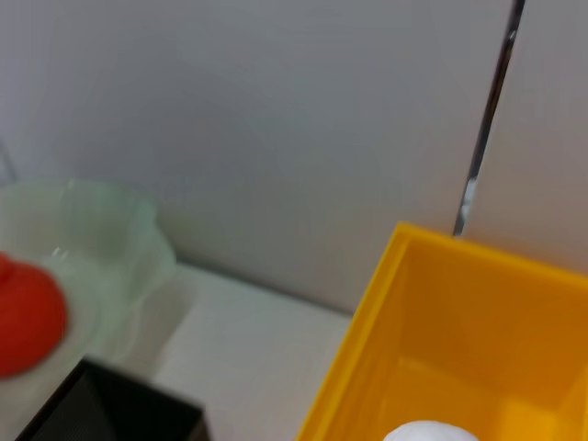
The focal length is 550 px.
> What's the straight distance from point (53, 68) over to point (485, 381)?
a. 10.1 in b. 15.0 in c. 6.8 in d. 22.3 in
b
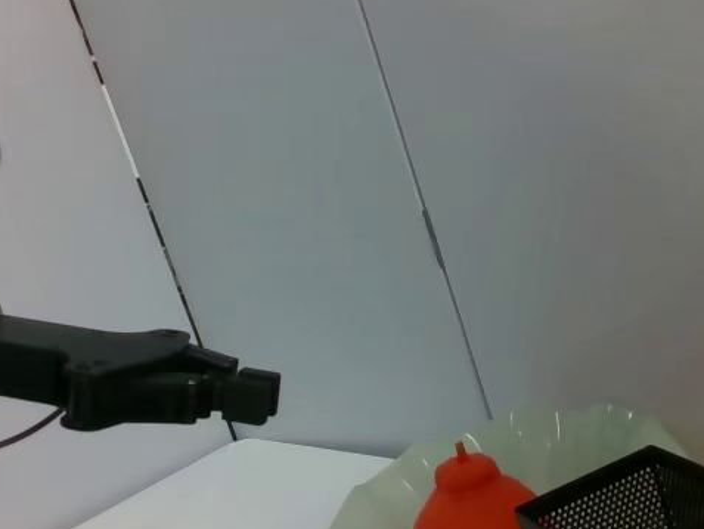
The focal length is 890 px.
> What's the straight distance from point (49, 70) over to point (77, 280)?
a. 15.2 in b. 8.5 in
b
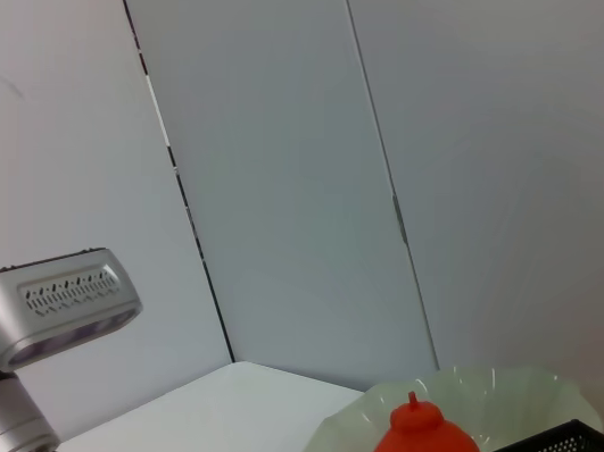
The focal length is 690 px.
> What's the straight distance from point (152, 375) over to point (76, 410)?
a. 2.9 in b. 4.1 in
b
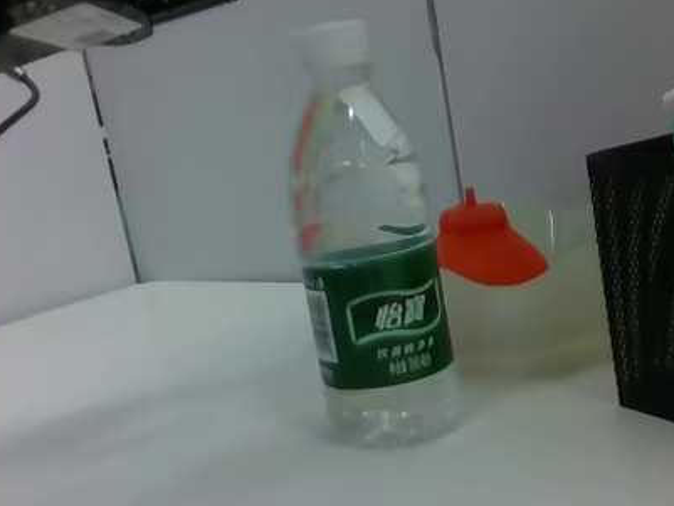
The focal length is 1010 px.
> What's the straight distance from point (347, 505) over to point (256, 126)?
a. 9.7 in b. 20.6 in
b
